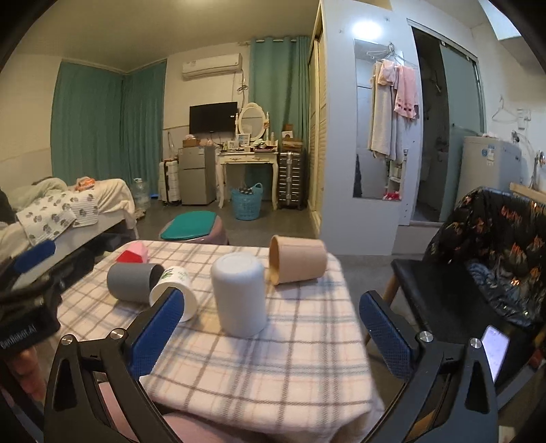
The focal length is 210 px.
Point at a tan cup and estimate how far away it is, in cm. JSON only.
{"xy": [297, 259], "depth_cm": 34.5}
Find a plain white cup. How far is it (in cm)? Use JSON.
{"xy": [239, 295], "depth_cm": 23.8}
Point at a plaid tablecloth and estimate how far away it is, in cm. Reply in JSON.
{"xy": [290, 358], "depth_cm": 22.7}
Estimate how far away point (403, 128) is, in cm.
109.4
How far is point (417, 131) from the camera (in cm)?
114.4
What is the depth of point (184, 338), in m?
0.248
